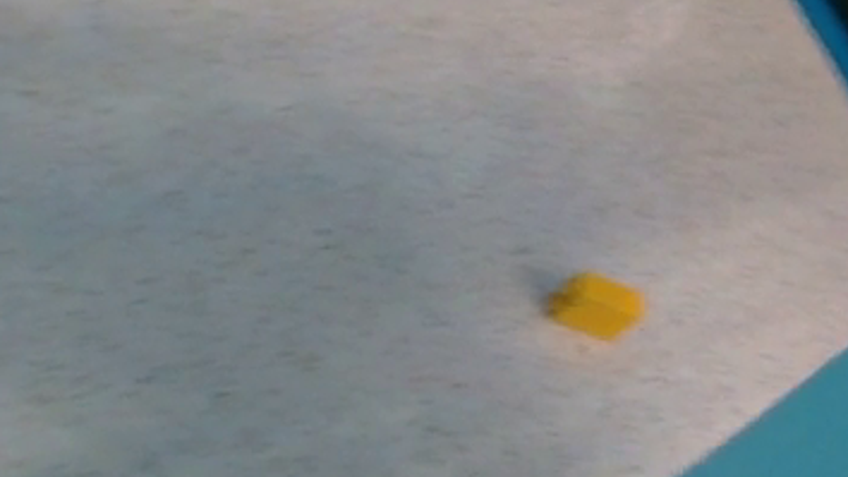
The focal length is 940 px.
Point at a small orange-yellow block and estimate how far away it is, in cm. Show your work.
Position in the image: (592, 308)
Endpoints: (557, 290), (636, 323)
Size in pixels = sqrt((636 - 557)**2 + (323 - 290)**2) = 86 px
Real size ~ 4.5 cm
Distance from the camera = focal length * real size / size in pixels = 940 * 4.5 / 86 = 49.2 cm
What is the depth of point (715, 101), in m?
0.661
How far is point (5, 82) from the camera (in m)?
0.388
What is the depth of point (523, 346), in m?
0.472
